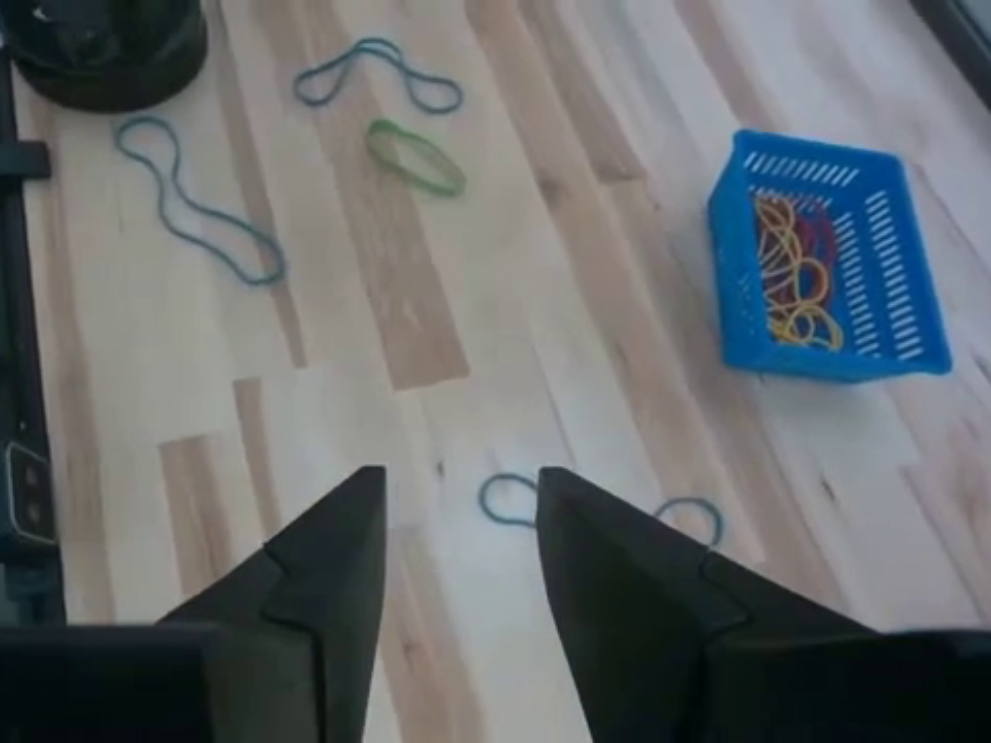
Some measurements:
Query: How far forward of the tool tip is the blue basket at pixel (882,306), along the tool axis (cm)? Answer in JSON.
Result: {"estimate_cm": 30.8}
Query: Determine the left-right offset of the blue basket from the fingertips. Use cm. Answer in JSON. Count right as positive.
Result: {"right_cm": 28.9}
